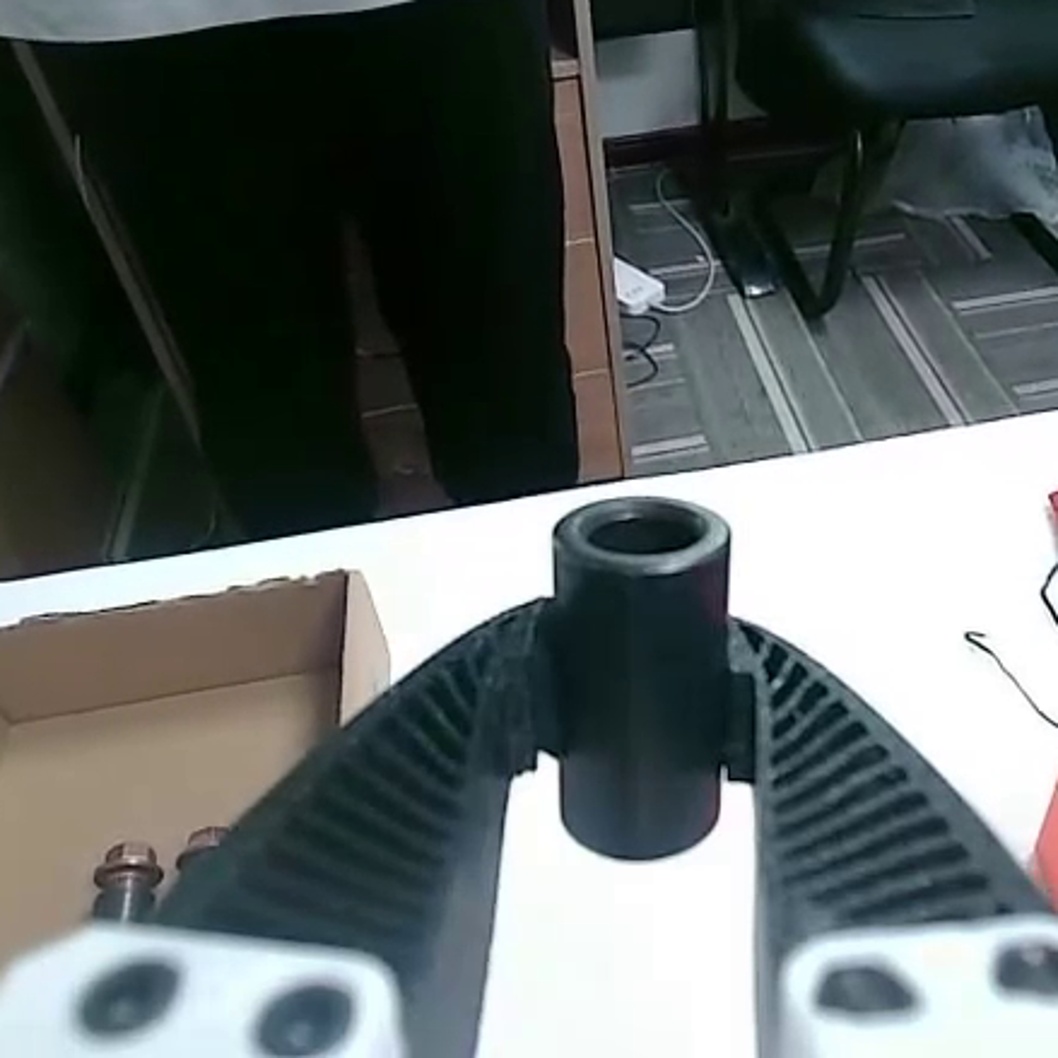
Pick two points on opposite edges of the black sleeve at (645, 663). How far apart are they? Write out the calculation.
True span ≈ 4.8 cm
Opposite edges: (645, 497), (645, 861)
Span in the image = 861 − 497 = 364 px
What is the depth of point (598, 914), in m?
0.34
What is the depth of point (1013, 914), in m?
0.08
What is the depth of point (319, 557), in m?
0.46
